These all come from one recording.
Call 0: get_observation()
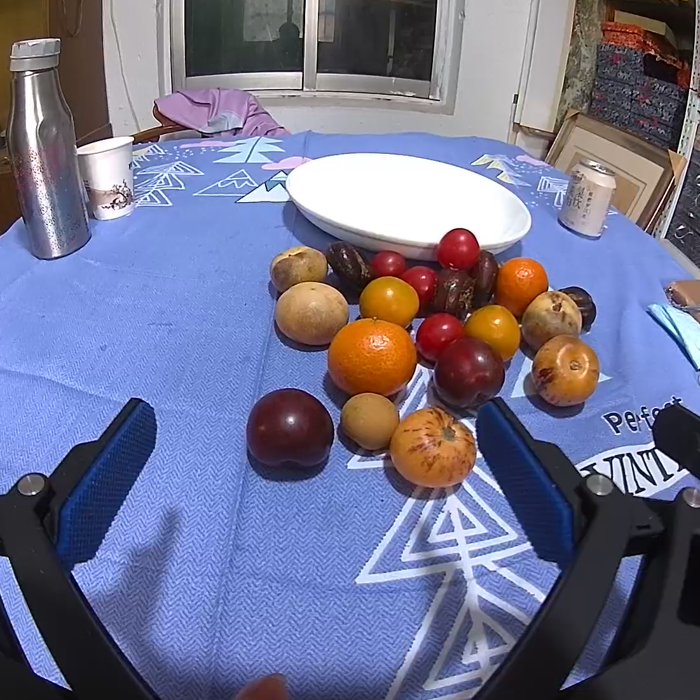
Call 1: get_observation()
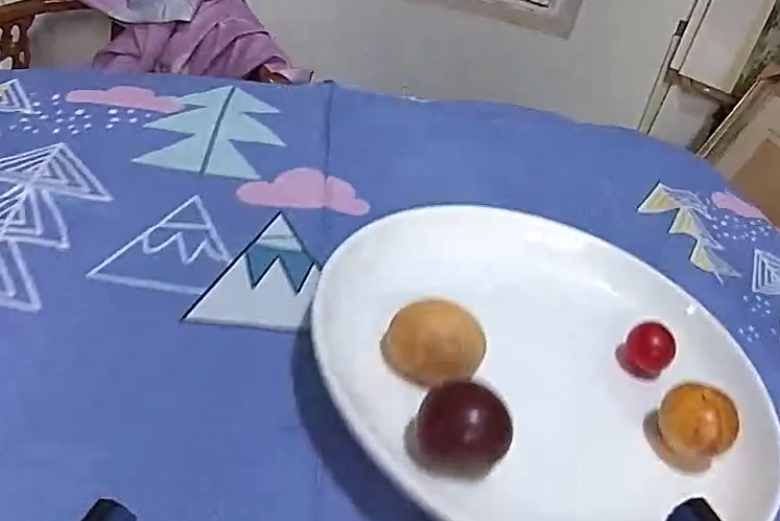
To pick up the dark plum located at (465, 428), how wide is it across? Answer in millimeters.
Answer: 40 millimetres
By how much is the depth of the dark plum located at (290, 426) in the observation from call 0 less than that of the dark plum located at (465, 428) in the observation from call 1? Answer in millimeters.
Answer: 90 millimetres
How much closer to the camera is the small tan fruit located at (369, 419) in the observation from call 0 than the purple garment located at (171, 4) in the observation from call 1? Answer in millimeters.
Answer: 709 millimetres
